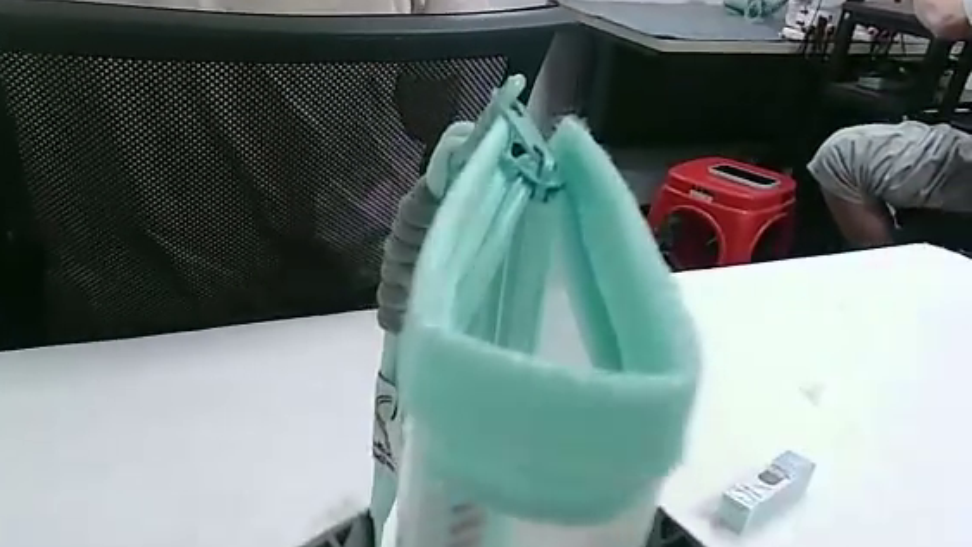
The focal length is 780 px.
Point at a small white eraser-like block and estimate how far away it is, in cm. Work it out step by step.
Location: (765, 489)
Opposite edges: (720, 524), (808, 459)
Size in the image = sqrt((808 - 720)^2 + (524 - 459)^2) = 109 px
Physical size: about 4.5 cm
Distance = focal length * physical size / size in the image = 780 * 4.5 / 109 = 32.2 cm
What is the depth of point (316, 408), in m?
0.330
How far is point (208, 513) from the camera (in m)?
0.287
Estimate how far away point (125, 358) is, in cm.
34.1
